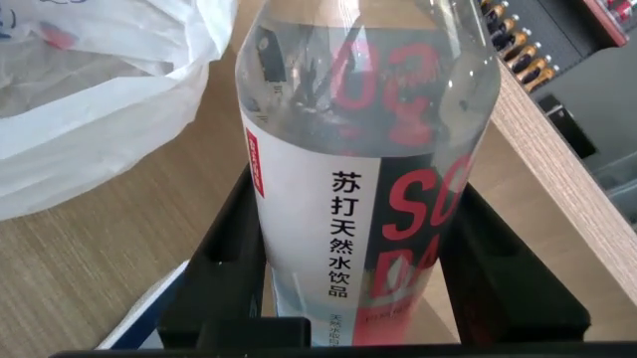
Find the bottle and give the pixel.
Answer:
[368, 170]

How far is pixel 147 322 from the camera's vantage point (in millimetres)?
167
